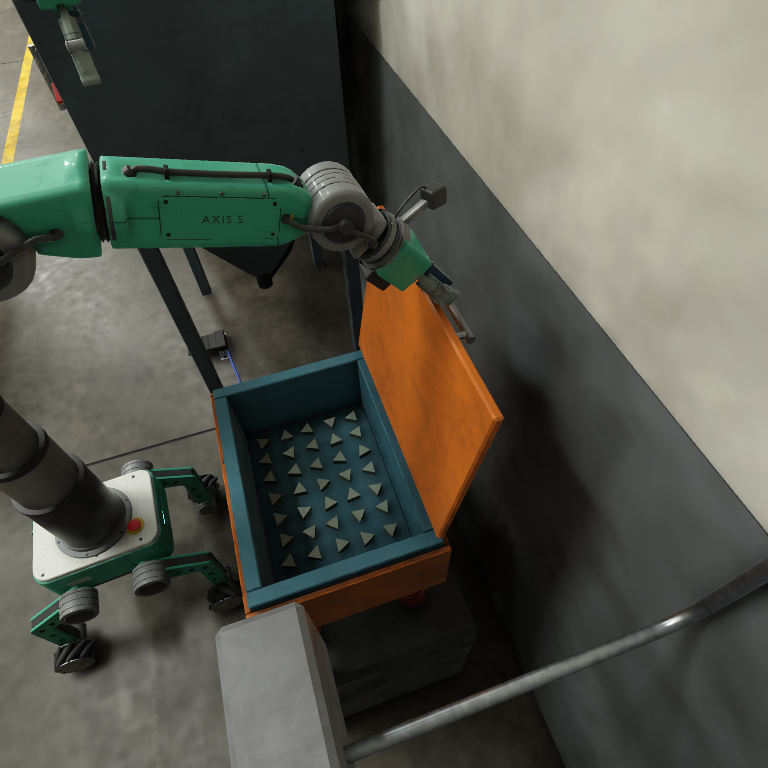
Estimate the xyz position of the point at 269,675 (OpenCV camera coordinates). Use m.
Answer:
(-0.119, 0.303, 0.551)

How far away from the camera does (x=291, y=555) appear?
39.43 inches

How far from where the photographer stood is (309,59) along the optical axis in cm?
119.4

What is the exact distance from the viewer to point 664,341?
0.59m

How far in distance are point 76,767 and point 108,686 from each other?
0.19 m

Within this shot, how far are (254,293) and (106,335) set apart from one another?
68.2 cm

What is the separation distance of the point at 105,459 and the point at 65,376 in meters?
0.51

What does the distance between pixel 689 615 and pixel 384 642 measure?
2.171 feet

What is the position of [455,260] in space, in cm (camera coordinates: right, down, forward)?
(15.3, -26.4, 113.3)

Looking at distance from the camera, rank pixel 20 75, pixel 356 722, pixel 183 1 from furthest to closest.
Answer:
pixel 20 75 > pixel 356 722 > pixel 183 1

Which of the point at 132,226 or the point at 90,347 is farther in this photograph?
the point at 90,347

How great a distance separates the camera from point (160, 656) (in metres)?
1.57

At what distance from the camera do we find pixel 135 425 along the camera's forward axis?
6.828 ft

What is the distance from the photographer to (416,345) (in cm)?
78.5

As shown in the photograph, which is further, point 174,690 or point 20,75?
point 20,75

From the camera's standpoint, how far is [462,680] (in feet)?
4.94

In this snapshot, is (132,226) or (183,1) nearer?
(132,226)

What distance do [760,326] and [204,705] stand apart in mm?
1635

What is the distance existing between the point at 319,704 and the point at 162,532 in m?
1.02

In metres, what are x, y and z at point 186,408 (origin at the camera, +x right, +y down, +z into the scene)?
(-0.792, 0.098, 2.122)

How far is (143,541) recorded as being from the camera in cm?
137.6

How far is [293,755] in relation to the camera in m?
0.51

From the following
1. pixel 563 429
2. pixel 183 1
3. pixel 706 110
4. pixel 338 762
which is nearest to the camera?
pixel 706 110
